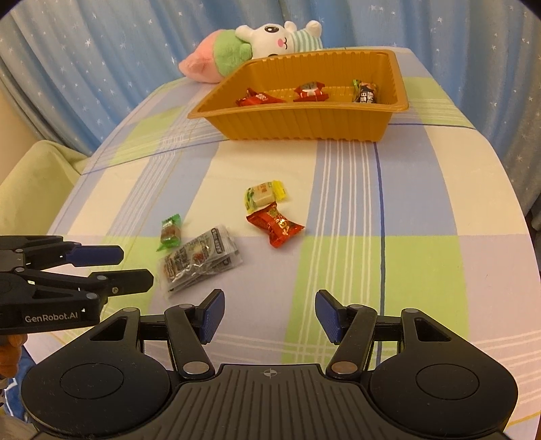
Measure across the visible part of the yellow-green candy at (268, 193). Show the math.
Real size ≈ 4.6 cm
Endpoints: (244, 203), (284, 187)
Size in pixels = √((284 − 244)² + (203 − 187)²) = 43 px
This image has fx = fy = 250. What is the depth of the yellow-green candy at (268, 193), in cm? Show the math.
Distance = focal length × real size ÷ size in pixels = 250 × 4.6 ÷ 43 = 26.7 cm
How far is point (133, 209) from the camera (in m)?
0.34
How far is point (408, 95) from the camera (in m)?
0.32
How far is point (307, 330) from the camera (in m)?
0.19
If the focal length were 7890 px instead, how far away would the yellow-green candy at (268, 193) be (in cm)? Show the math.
Distance = focal length × real size ÷ size in pixels = 7890 × 4.6 ÷ 43 = 844.0 cm
